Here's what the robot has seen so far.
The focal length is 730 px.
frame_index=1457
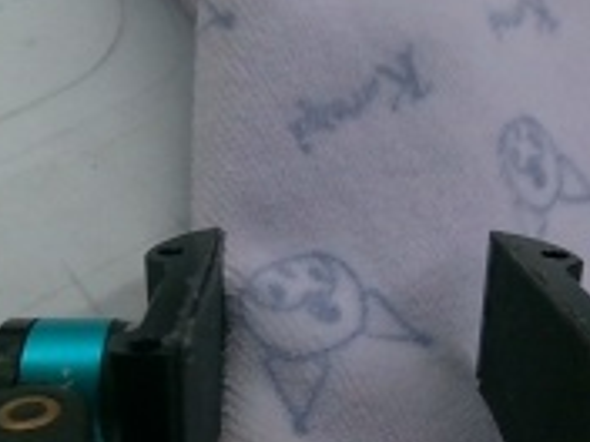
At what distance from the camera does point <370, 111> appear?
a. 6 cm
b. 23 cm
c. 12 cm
c. 12 cm
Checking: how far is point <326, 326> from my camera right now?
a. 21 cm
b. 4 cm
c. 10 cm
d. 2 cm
c. 10 cm
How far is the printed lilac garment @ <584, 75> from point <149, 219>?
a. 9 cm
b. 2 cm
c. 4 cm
a. 9 cm
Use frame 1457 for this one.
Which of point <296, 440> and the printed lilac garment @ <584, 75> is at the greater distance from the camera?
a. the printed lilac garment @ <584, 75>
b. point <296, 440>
a. the printed lilac garment @ <584, 75>
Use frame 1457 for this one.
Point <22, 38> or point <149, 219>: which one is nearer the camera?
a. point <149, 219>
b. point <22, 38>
a. point <149, 219>
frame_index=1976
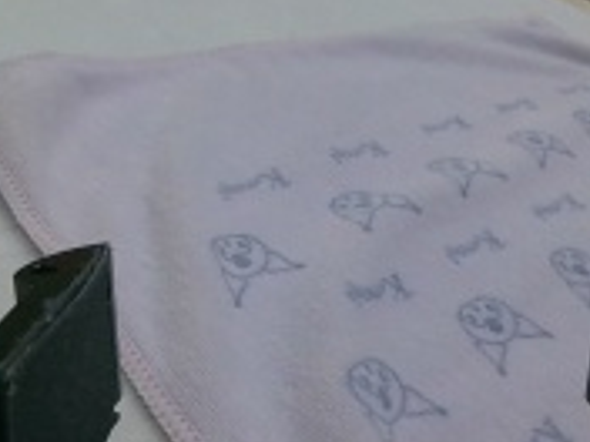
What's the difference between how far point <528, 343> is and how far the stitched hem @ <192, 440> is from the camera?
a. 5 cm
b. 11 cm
a. 5 cm
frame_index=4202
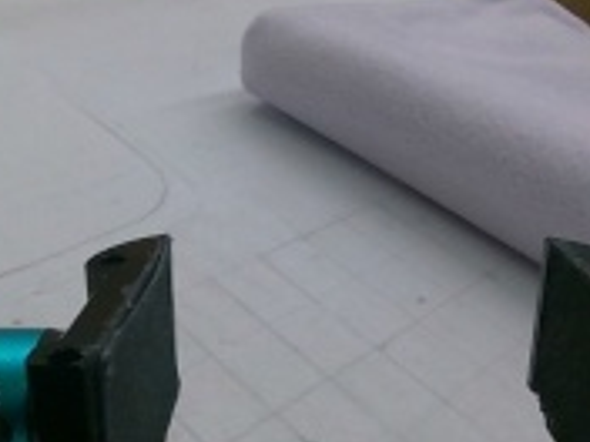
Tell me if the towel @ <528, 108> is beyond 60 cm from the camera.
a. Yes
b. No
b. No
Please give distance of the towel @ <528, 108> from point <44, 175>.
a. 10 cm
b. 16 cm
b. 16 cm
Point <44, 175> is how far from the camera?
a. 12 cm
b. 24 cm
b. 24 cm
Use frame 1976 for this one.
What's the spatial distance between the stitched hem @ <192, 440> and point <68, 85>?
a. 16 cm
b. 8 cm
a. 16 cm
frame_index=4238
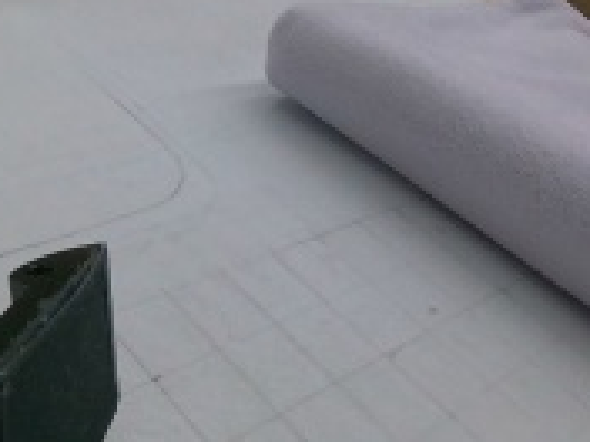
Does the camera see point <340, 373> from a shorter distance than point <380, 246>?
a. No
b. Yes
b. Yes
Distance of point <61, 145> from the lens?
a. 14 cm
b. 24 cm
b. 24 cm
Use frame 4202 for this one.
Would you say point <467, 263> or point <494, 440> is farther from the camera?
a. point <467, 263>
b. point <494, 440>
a. point <467, 263>
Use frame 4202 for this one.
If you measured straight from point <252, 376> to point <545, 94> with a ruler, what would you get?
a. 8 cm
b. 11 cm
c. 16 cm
c. 16 cm
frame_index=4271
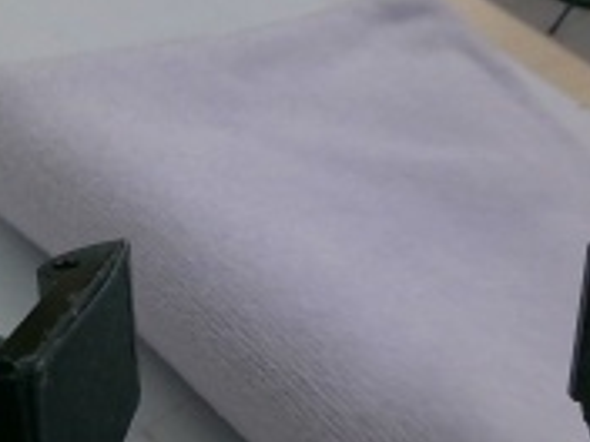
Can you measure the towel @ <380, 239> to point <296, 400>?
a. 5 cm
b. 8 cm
a. 5 cm
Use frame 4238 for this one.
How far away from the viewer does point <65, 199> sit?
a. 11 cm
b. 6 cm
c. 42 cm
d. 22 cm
d. 22 cm
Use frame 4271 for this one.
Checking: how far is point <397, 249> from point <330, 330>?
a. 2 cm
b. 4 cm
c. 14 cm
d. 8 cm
b. 4 cm
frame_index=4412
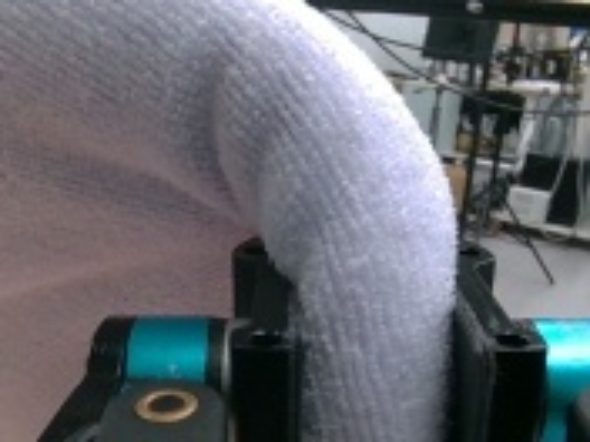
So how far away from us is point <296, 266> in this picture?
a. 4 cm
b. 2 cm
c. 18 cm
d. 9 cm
d. 9 cm
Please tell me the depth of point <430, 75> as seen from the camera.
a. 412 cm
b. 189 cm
a. 412 cm
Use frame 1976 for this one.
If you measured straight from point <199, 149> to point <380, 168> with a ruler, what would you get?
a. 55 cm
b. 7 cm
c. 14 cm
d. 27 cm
b. 7 cm
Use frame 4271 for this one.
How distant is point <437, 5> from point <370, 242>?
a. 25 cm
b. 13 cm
b. 13 cm
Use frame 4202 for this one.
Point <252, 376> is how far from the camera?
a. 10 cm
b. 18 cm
b. 18 cm
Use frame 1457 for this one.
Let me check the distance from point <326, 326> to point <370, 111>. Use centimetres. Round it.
4 cm
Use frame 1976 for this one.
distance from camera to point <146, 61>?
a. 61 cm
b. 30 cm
b. 30 cm
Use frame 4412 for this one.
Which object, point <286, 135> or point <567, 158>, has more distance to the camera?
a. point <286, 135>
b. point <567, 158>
b. point <567, 158>
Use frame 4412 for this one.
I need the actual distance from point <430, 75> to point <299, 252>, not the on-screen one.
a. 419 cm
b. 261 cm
a. 419 cm
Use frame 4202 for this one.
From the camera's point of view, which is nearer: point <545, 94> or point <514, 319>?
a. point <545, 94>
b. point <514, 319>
b. point <514, 319>
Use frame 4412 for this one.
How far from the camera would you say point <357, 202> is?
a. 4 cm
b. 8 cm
b. 8 cm
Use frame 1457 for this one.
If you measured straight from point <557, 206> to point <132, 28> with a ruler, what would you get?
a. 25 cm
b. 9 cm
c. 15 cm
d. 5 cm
b. 9 cm
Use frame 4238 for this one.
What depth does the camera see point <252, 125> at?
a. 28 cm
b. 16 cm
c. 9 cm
a. 28 cm
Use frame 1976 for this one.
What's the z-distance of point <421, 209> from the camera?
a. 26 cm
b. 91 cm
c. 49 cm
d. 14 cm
a. 26 cm
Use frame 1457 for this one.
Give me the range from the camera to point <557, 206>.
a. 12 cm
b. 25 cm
a. 12 cm
